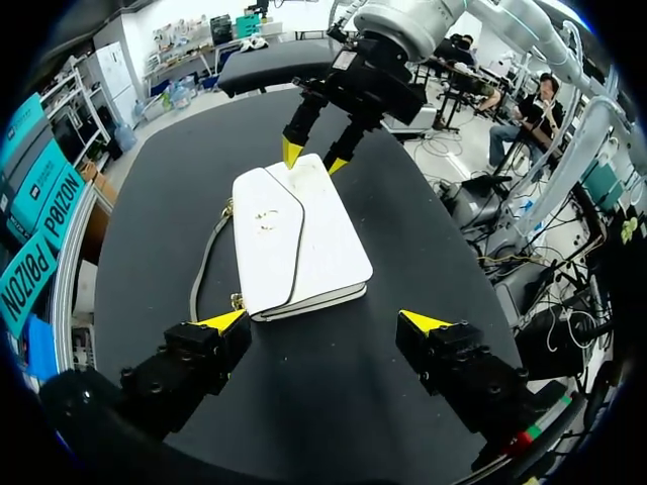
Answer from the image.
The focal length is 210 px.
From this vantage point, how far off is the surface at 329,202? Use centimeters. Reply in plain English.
The depth of the surface at 329,202 is 25.8 cm.

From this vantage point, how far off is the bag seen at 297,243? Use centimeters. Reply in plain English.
The depth of the bag seen at 297,243 is 22.8 cm.

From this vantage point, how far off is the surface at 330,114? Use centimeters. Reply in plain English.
The depth of the surface at 330,114 is 47.2 cm.

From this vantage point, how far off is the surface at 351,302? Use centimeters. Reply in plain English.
The depth of the surface at 351,302 is 25.1 cm.

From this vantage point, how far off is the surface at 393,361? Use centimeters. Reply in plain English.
The depth of the surface at 393,361 is 21.3 cm.

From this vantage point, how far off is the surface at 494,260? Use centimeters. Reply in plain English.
The depth of the surface at 494,260 is 85.5 cm.

